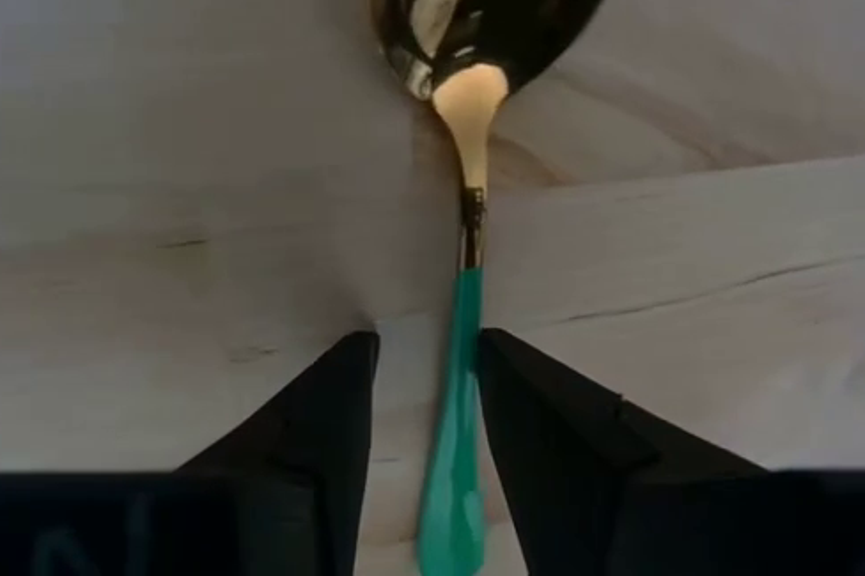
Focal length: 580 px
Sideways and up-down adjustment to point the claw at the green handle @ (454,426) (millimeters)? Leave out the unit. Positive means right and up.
+4, -7
